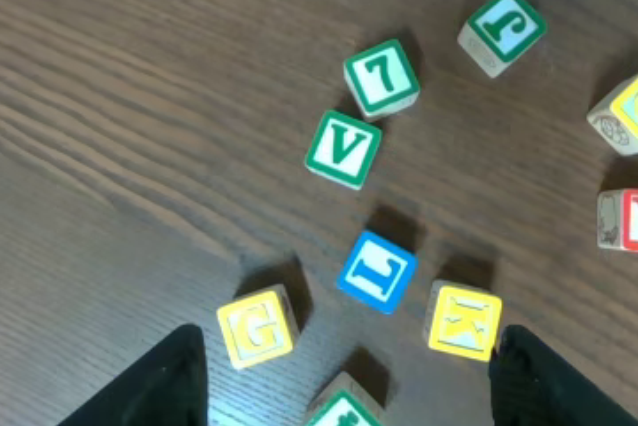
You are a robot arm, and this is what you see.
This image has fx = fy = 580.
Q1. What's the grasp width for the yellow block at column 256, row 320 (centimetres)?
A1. My estimate is 3.3 centimetres.

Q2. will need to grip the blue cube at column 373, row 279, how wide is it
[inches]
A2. Probably around 1.1 inches.

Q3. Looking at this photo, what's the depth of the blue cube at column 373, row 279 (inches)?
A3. Roughly 10.7 inches.

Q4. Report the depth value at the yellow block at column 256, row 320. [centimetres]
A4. I'd say 27.2 centimetres.

